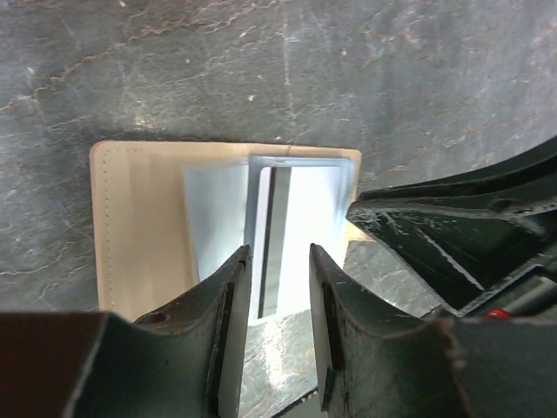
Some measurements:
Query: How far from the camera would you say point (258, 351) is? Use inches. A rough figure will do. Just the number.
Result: 8
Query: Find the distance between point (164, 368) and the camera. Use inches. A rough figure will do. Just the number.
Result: 2
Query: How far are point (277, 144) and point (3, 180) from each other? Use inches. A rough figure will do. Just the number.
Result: 5
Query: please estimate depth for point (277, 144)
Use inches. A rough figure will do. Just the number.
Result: 7
